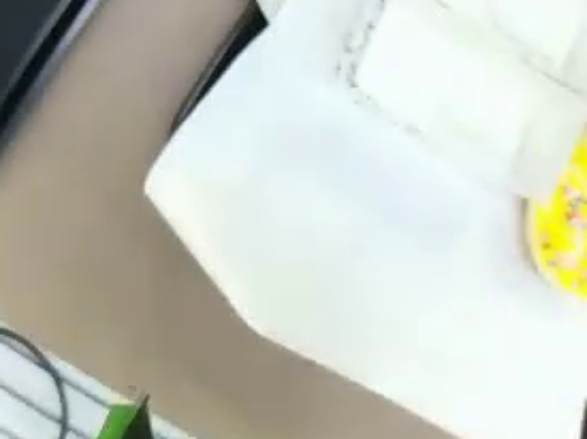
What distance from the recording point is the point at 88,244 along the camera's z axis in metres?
0.362

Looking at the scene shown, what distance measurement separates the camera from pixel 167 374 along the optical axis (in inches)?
14.92

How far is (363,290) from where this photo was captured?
36.9 cm

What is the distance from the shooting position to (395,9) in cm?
31.7

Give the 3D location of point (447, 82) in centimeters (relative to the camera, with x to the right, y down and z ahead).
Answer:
(6.8, -6.1, 33.5)

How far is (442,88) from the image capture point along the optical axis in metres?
0.336

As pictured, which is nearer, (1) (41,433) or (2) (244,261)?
(2) (244,261)

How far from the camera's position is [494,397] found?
1.281 ft

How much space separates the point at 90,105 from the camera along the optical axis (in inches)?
13.85

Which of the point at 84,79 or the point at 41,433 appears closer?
the point at 84,79

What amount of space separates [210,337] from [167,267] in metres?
0.041

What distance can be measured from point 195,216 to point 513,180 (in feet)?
0.480

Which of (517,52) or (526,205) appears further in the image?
(526,205)

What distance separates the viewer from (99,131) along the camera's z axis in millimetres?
355

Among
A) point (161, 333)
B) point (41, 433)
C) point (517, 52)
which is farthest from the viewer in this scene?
point (41, 433)

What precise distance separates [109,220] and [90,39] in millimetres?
86

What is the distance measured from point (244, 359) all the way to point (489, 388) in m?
0.129

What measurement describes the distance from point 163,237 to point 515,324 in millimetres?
185

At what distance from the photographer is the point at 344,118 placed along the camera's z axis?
0.353 meters

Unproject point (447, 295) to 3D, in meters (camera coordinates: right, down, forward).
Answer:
(0.076, 0.038, 0.380)

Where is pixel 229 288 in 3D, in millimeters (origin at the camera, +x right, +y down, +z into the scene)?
(-28, 30, 333)

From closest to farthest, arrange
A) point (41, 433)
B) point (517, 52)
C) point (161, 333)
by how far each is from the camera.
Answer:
point (517, 52), point (161, 333), point (41, 433)

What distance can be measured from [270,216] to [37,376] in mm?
264
